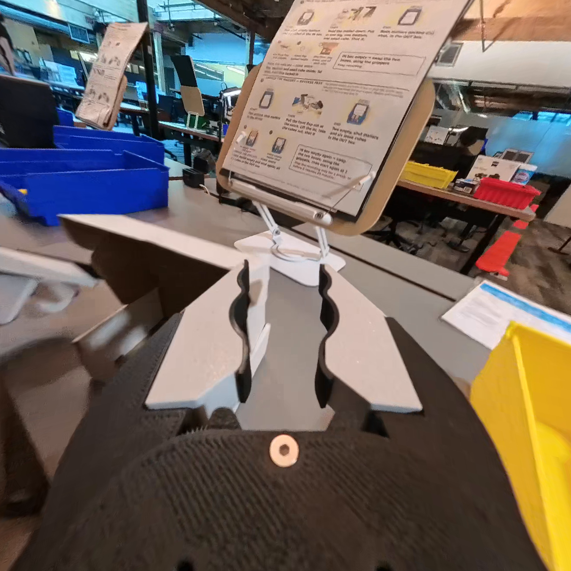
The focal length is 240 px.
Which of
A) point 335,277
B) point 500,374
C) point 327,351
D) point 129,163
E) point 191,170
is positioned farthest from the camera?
point 191,170

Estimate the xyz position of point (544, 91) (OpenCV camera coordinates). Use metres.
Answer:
(5.387, -4.036, 4.990)

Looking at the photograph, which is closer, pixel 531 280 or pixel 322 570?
pixel 322 570

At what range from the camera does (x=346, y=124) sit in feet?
1.167

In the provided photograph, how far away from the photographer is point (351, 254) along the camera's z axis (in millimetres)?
608

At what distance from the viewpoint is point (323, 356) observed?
7.7 centimetres

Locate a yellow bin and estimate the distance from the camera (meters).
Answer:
(525, 432), 0.168 meters

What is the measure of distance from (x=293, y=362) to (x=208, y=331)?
0.239 meters

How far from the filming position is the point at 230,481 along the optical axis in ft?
0.149

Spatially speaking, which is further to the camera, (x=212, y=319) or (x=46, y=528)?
(x=212, y=319)

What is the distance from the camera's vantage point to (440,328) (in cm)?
41.5

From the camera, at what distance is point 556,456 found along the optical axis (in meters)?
0.254

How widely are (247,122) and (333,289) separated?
457mm

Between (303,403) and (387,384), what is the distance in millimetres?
220

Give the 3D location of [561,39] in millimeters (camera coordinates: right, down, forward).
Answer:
(5056, -4506, 4386)

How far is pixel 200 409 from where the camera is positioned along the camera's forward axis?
6.3 centimetres

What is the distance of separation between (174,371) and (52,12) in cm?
799.8

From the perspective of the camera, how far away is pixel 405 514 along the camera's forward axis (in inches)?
1.65
